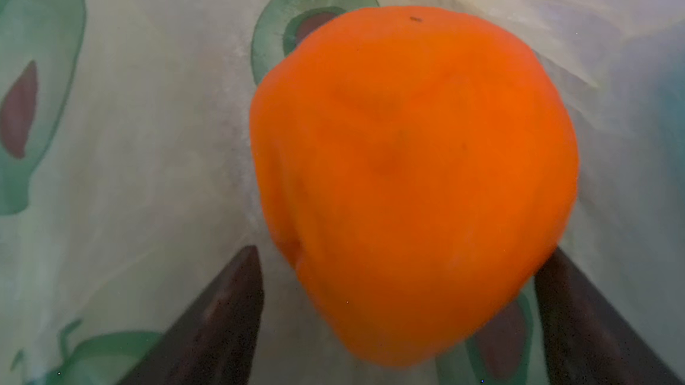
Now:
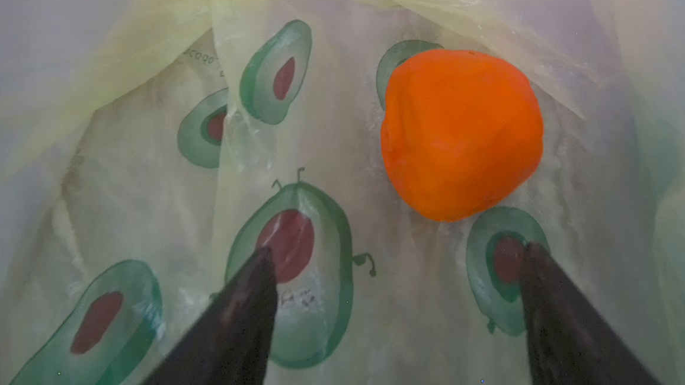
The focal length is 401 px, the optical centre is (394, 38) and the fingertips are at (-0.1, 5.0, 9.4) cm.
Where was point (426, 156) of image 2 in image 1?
[361, 268]
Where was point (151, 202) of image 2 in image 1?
out of view
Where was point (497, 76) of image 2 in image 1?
[489, 72]
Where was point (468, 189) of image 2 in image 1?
[449, 322]
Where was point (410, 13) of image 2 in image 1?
out of view
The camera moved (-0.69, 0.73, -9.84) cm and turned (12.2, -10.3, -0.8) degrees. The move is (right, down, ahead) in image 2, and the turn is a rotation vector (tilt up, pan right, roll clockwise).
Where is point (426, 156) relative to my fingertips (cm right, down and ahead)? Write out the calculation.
In image 1: (361, 268)
Lens distortion: small
With the camera's turn undone = (361, 268) rotated by (-12.2, 10.3, 0.8) degrees = (430, 400)
Parallax in y = 400 - 156 = 244 px
Pixels from centre = 400 - 38 = 362 px
Depth = (focal length * move down - pixels from centre * move ahead) / parallax = (401 * 0.73 - 362 * (-9.84)) / 244 = (292.73 - (-3562.08)) / 244 = 3854.81 / 244 = 15.8 cm
Right of the camera ~ 1.3 cm
Down from the camera ~ 4.3 cm
From the fingertips = (right, down, depth) - fingertips = (1.3, 4.3, 15.8) - (-0.1, 5.0, 9.4) = (1.4, -0.7, 6.4) cm
Between the fingers? no
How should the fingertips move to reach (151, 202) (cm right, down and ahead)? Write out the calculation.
In image 1: out of view, so can't triangulate
Depth by eye ~ 19.3 cm
Right of the camera ~ -11.7 cm
Down from the camera ~ 7.4 cm
From the fingertips = (right, down, depth) - fingertips = (-11.7, 7.4, 19.3) - (-0.1, 5.0, 9.4) = (-11.6, 2.4, 9.9) cm
Between the fingers? no
